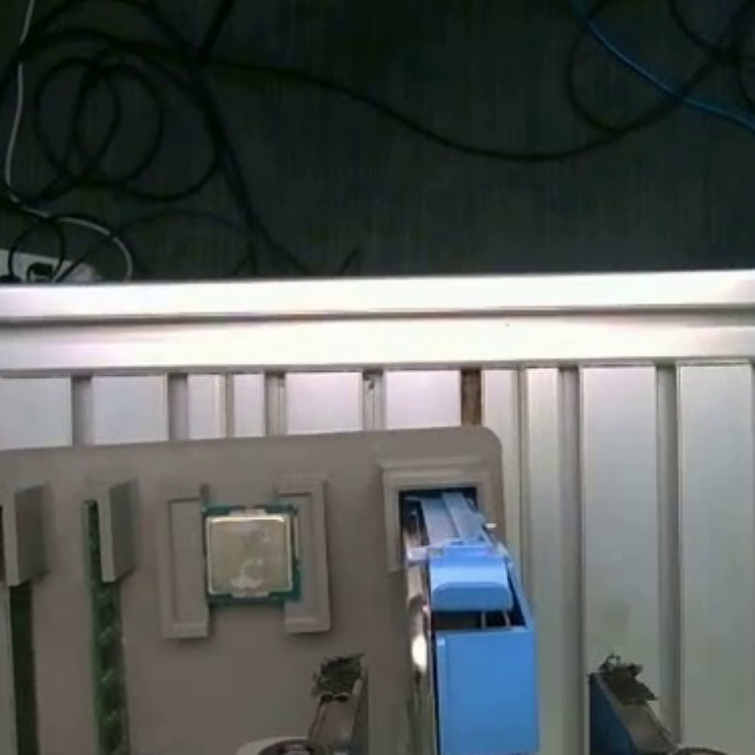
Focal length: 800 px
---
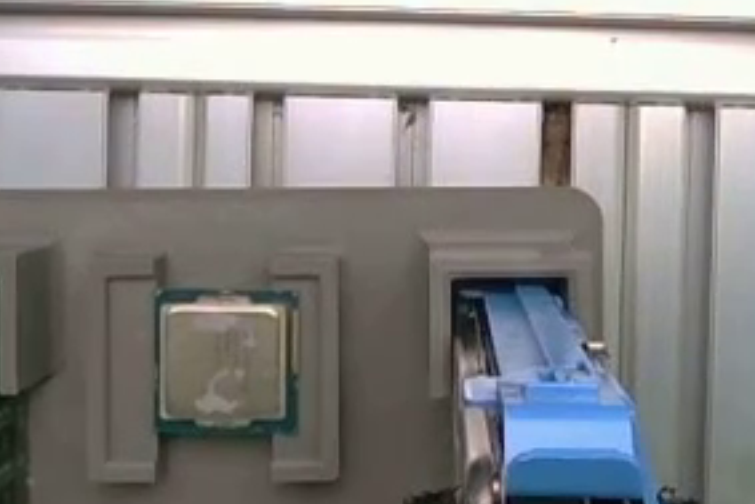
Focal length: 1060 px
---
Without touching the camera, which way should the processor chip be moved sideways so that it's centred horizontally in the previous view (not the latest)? right
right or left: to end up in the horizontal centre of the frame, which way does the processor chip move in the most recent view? right
